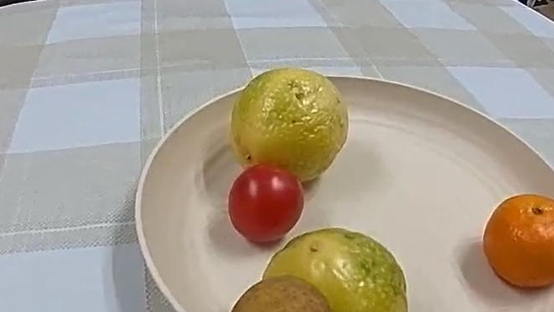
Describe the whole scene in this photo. A round, pale plate holds several pieces of produce, including a small red tomato, an orange citrus fruit and two yellow-green fruits. Part of a brown item shows at the bottom edge. The plate rests on a checked cloth.
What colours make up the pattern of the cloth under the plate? The cloth is patterned in pale blue and greyish beige.
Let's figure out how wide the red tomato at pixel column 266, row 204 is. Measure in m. 0.037
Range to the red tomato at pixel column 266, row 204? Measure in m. 0.247
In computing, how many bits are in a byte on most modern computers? Eight bits
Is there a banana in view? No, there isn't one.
